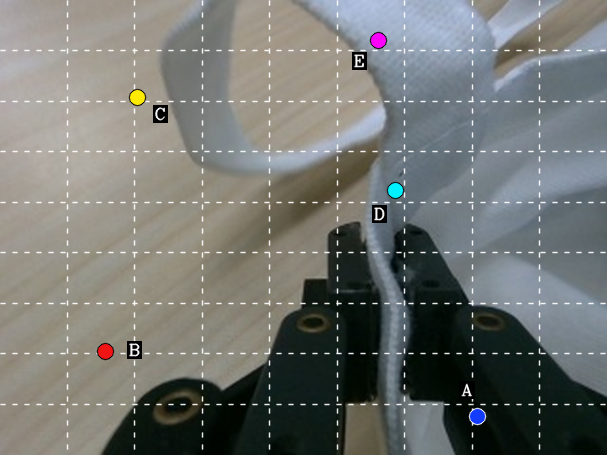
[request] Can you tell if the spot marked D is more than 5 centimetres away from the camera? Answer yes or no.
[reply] yes
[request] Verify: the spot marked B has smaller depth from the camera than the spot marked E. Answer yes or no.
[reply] no
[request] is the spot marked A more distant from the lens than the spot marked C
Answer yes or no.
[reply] no
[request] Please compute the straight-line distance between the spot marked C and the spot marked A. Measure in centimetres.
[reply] 20.2 centimetres
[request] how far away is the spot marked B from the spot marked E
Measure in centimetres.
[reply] 13.6 centimetres
